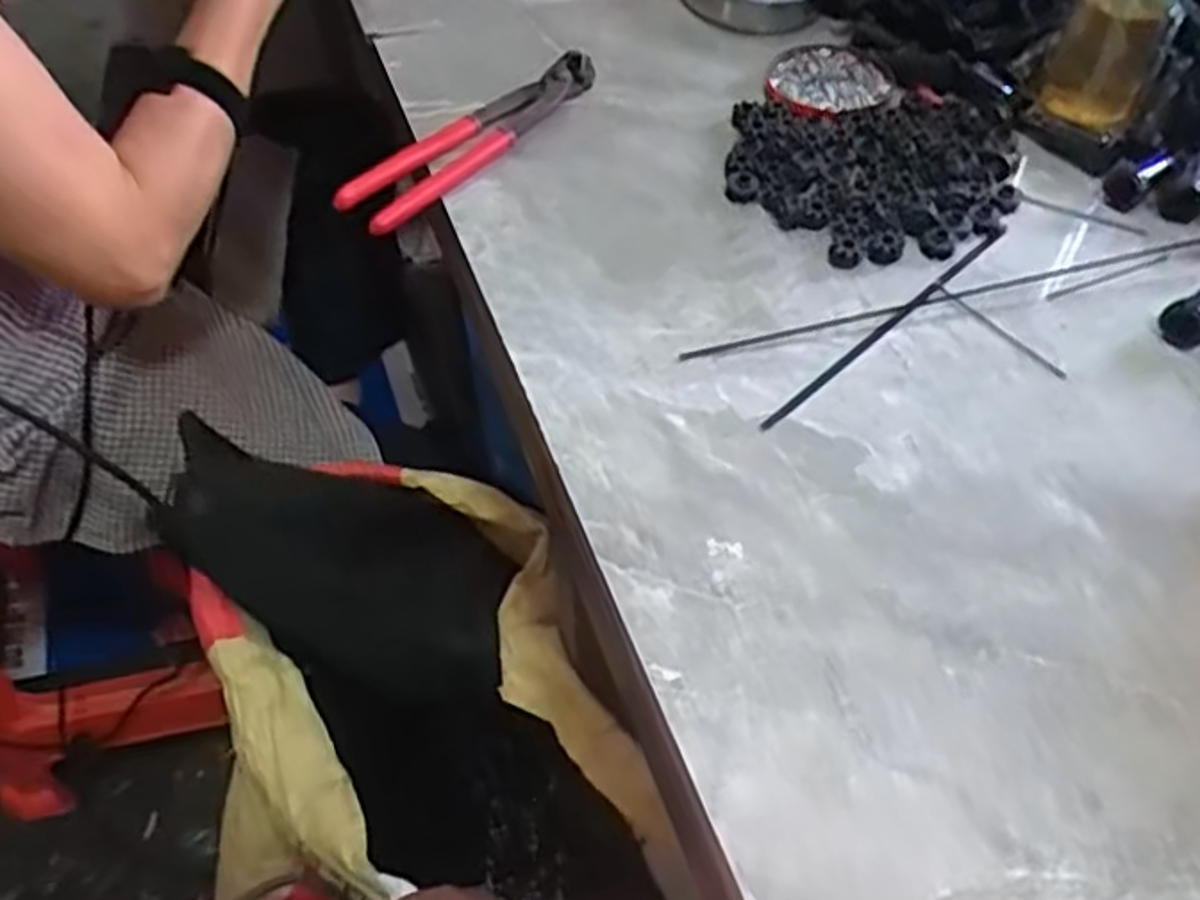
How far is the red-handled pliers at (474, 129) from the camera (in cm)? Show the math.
Edge pixels: (340, 211), (591, 58)
Real size parallel to the image plane ≈ 18.0 cm
Size in pixels = √((591 − 340)² + (211 − 58)²) = 294 px
Focal length ≈ 1030 px
Distance = focal length × real size ÷ size in pixels = 1030 × 18.0 ÷ 294 = 63.1 cm
